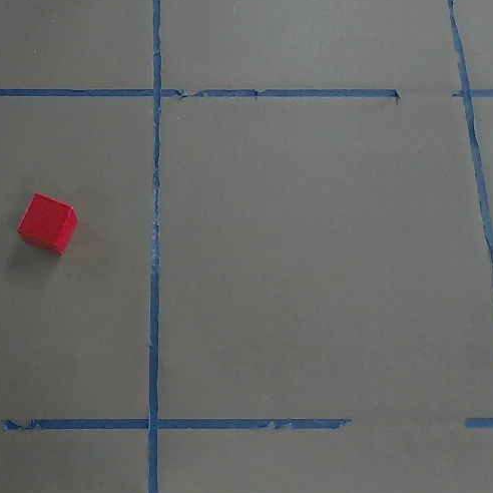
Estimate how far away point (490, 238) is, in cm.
83.1
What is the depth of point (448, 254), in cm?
82.7
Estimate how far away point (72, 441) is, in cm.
74.8
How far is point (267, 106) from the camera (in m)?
0.893
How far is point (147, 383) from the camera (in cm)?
77.2
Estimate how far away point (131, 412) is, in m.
0.759
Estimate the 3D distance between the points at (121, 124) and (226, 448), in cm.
39.9
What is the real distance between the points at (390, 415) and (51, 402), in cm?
36.9
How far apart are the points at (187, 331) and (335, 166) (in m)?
0.271
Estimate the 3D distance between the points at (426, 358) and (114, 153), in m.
0.432
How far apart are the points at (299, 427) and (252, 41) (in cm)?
48.1
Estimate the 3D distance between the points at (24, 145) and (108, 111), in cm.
11.4
